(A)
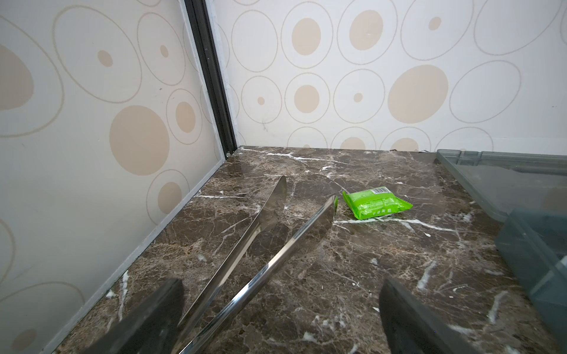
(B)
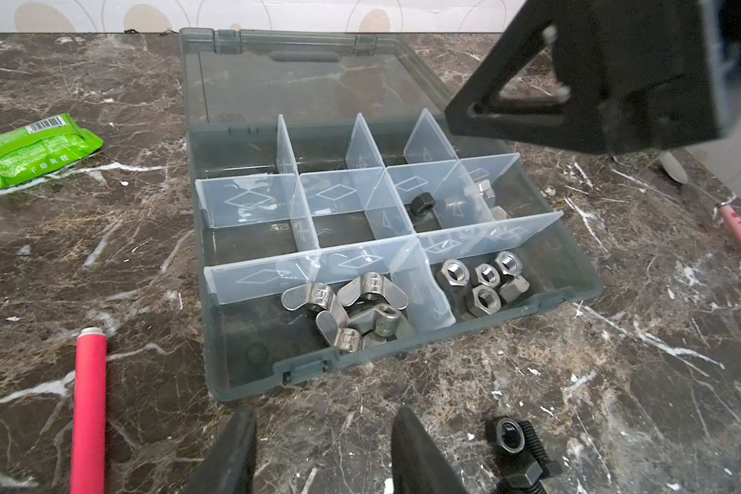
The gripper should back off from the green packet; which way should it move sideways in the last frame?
right
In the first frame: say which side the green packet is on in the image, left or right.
right
